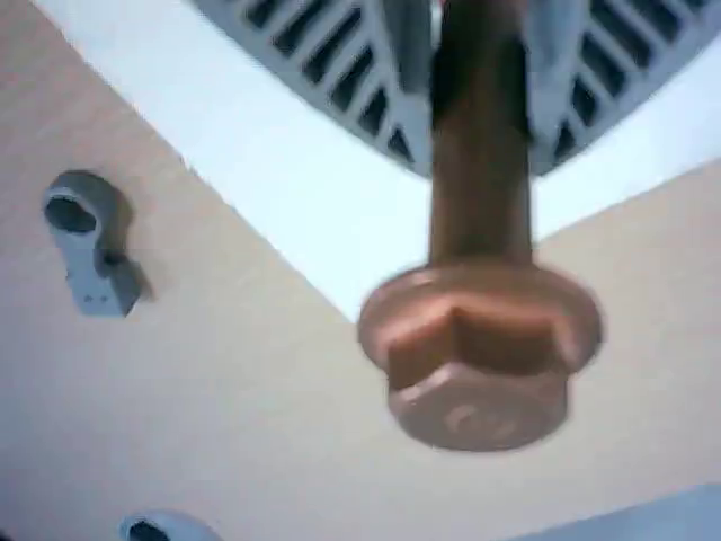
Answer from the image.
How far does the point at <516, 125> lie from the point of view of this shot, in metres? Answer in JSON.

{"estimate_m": 0.137}

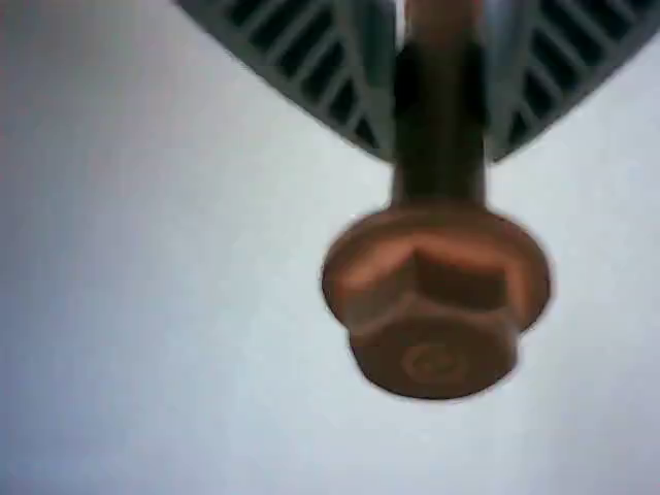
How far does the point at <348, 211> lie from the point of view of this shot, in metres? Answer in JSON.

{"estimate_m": 0.200}

